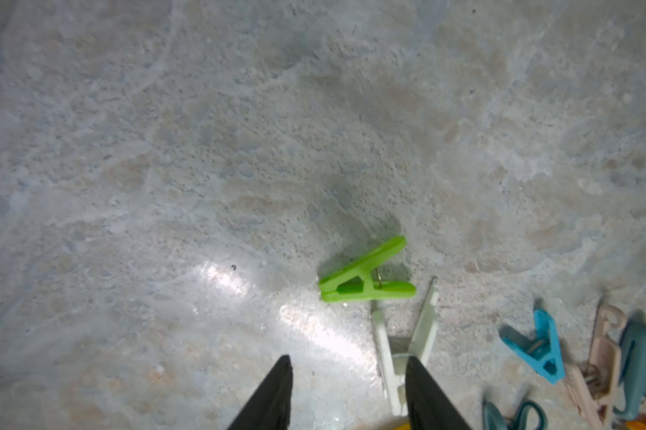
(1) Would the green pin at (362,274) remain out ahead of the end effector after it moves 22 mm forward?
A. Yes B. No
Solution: A.
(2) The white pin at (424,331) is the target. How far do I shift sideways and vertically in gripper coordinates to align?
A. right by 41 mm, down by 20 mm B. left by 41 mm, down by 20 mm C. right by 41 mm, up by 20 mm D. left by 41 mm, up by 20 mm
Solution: A.
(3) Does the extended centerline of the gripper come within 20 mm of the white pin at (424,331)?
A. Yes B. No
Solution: B.
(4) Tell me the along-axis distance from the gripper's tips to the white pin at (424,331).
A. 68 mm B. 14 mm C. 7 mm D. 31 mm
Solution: D.
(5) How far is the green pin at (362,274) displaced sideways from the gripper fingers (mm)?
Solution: Right by 7 mm.
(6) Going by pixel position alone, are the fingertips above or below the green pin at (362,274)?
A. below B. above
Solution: A.
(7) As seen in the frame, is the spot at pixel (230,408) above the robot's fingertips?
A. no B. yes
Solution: A.
